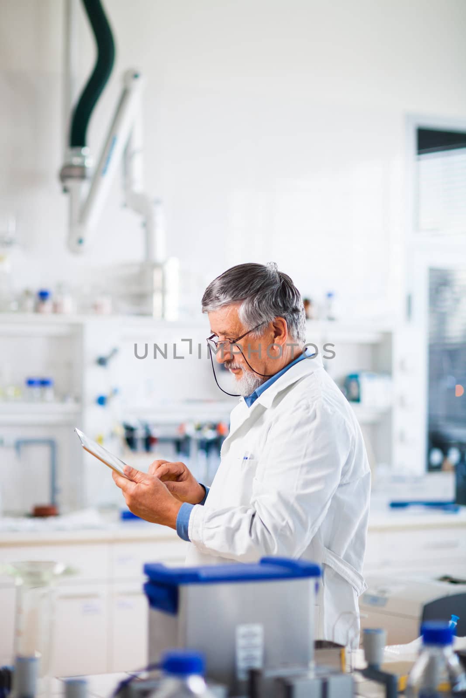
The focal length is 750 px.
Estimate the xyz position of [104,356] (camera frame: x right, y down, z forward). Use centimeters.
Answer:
(-63, 4, 372)

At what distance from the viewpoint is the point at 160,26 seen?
4.11 meters

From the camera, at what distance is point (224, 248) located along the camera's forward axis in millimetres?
4160

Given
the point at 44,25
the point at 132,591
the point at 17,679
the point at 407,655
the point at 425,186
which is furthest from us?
the point at 425,186

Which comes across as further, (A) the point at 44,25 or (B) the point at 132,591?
(A) the point at 44,25

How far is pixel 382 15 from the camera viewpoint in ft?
15.0

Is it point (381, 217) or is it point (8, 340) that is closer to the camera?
point (8, 340)

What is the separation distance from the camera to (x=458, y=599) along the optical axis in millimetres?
2201

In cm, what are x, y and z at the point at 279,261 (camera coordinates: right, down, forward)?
(26, -50, 429)

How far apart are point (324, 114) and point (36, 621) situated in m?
3.79

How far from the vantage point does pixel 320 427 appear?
1.59 m

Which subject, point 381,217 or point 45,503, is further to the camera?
point 381,217

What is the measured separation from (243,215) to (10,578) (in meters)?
2.25

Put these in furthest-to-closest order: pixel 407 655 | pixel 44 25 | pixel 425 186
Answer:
pixel 425 186
pixel 44 25
pixel 407 655

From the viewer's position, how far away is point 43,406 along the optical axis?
3.71 meters

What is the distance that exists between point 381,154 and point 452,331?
3.82 ft

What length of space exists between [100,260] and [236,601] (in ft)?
10.1

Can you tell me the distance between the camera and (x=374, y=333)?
432 centimetres

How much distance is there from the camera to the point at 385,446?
4305mm

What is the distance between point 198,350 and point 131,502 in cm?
241

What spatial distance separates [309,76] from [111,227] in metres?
1.52

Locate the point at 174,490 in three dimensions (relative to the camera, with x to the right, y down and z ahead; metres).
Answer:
(-0.15, 0.37, 1.95)

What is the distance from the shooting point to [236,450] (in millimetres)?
1851
